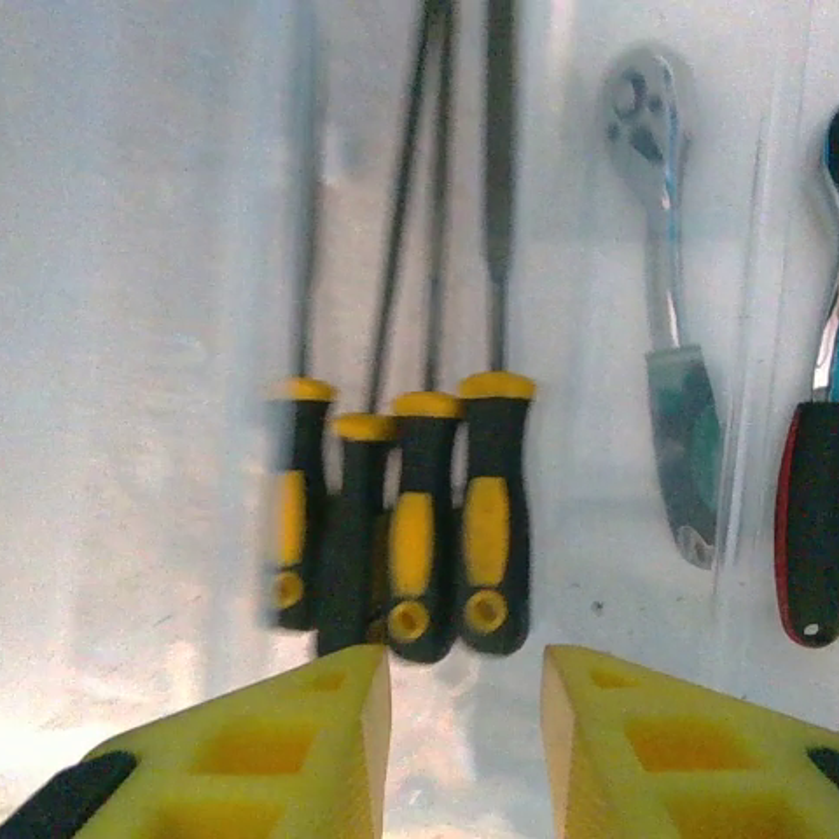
How far forward must the end effector still travel before its fingertips draw level with the silver ratchet wrench at x=672, y=402? Give it in metres. Leave out the unit.
0.112
Exercise: find the lateral displacement from the fingertips to the red-and-black-handled ratchet at x=836, y=509. Give it in metres. Leave out the unit. Positive means right.
0.101
How far to the left or right of where the gripper is pointing is the silver ratchet wrench at x=672, y=402? Give it in metres. Leave out the unit. Positive means right.
0.060
